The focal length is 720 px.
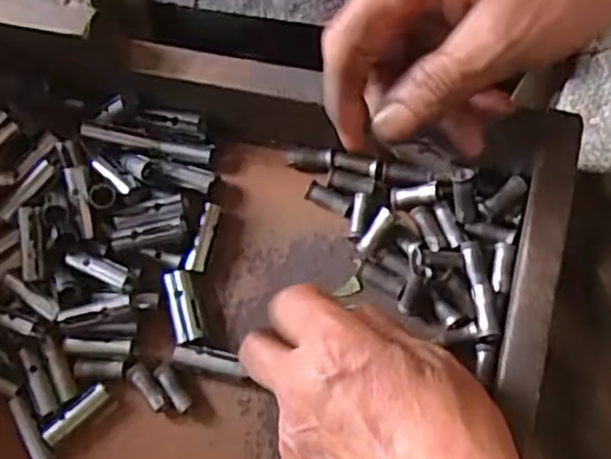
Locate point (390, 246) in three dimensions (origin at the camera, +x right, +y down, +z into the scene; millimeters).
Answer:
(42, 9, 356)

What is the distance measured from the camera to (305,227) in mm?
378

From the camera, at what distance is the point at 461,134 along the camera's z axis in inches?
11.06

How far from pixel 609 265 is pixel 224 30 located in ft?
0.78

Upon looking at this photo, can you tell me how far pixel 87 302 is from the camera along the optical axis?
362mm

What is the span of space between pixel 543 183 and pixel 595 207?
6.3 centimetres

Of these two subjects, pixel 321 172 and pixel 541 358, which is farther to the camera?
pixel 321 172

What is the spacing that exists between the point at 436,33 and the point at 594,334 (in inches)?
6.46

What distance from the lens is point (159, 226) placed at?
14.43 inches

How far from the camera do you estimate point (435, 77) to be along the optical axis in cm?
25.7

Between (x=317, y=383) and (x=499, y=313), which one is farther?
(x=499, y=313)

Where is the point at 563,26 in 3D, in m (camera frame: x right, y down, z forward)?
(0.089, -0.070, 0.244)

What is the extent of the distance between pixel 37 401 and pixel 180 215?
0.12 metres

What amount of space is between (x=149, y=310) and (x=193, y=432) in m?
0.07

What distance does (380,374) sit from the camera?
0.25 m

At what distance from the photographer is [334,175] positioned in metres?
0.37

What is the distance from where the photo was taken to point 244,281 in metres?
0.37

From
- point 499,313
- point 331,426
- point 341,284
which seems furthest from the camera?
point 341,284

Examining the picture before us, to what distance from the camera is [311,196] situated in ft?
1.22

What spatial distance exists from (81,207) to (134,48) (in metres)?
0.09

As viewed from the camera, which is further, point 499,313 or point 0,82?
point 0,82

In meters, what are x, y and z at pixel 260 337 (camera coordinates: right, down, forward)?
(-0.019, 0.045, 0.302)

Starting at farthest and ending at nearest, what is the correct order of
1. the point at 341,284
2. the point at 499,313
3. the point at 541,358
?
the point at 341,284 > the point at 499,313 > the point at 541,358
